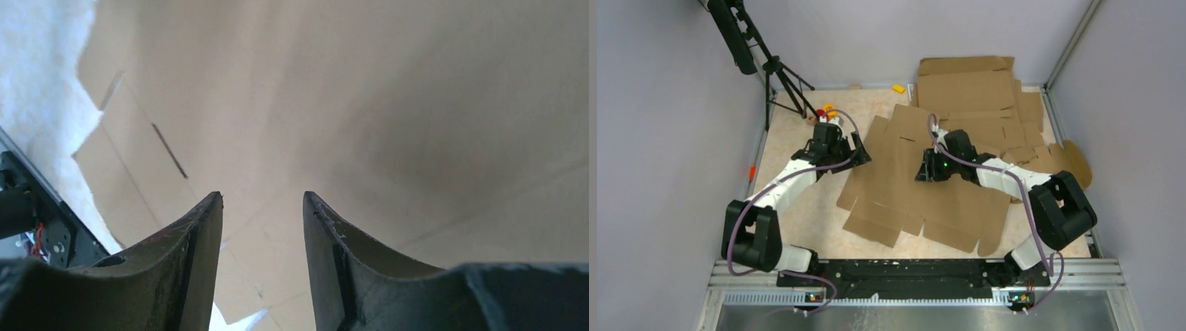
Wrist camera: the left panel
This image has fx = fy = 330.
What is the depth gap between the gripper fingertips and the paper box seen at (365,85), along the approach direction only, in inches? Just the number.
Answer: 2.6
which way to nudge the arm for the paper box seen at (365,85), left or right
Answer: right
